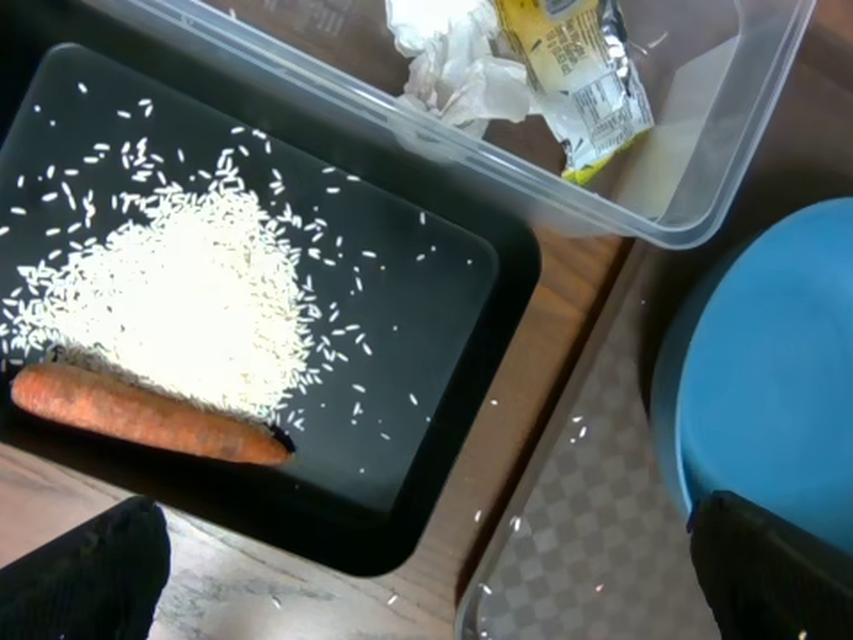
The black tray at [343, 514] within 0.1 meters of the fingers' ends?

No

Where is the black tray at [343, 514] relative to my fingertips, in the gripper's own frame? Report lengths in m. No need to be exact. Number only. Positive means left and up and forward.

(0.04, -0.15, 0.16)

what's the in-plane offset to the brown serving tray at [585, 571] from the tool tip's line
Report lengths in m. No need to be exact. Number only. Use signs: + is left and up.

(-0.09, -0.20)

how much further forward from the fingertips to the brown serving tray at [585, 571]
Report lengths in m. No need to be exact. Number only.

0.16

